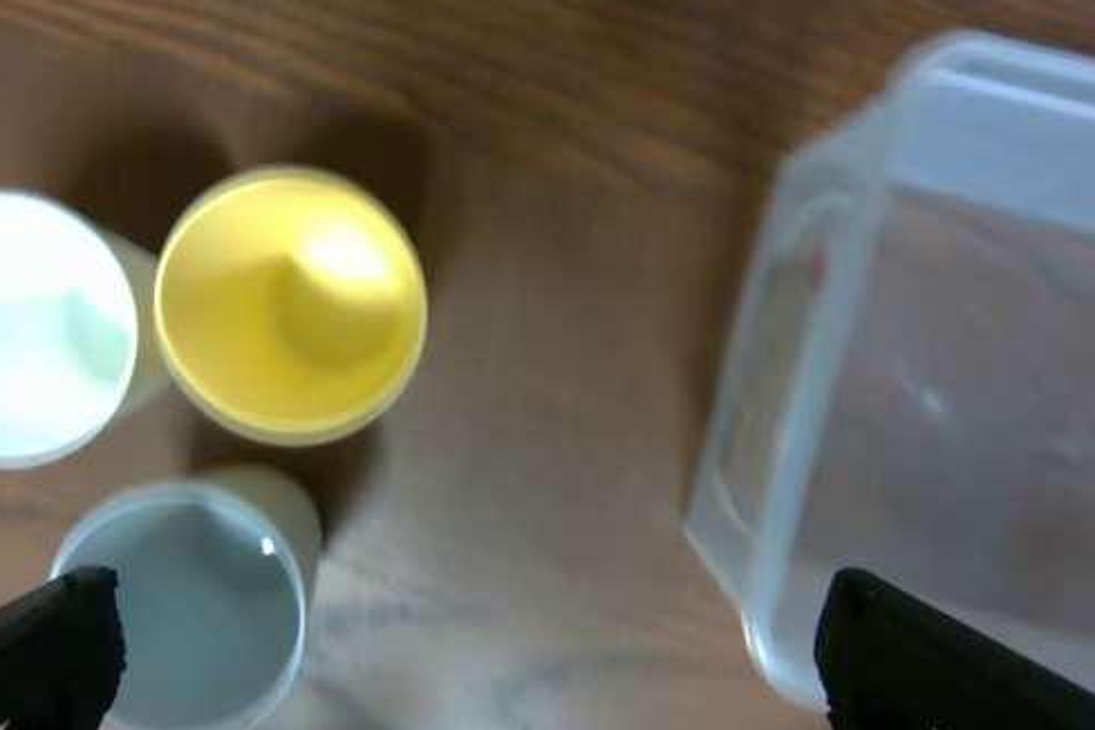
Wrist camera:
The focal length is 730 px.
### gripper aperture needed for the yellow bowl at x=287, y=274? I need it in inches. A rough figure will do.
The yellow bowl at x=287, y=274: about 3 in.

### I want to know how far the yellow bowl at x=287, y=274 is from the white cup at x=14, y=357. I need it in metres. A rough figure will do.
About 0.10 m, straight-line.

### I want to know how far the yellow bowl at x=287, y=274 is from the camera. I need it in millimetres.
Close to 286 mm.

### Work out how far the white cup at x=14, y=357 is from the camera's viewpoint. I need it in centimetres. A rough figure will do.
The camera is 25 cm from the white cup at x=14, y=357.

